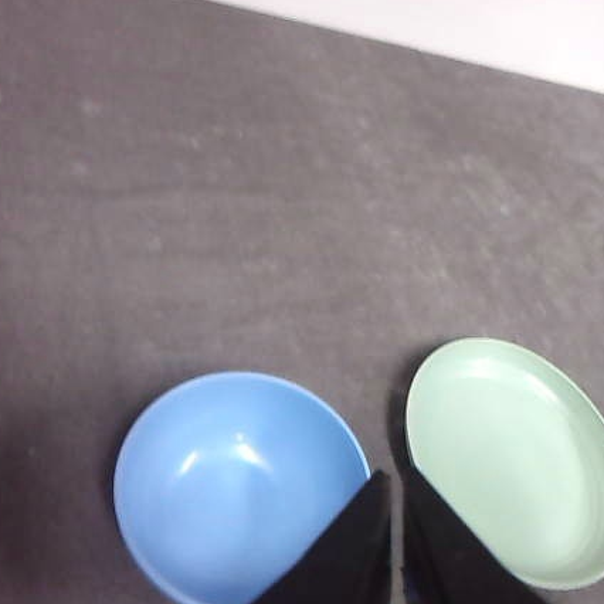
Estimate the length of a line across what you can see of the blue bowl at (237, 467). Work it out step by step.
True size ~ 13.5 cm
Opposite edges: (140, 566), (311, 395)
Apparent size = sqrt((311 - 140)**2 + (566 - 395)**2) = 242 px
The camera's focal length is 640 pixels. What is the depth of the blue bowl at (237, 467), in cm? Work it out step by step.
Distance from the camera = focal length * true size / apparent size = 640 * 13.5 / 242 = 35.7 cm
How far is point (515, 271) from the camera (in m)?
0.654
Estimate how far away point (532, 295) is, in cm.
64.5
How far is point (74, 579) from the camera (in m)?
0.327
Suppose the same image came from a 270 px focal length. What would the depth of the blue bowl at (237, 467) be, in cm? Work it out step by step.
Distance from the camera = focal length * true size / apparent size = 270 * 13.5 / 242 = 15.1 cm
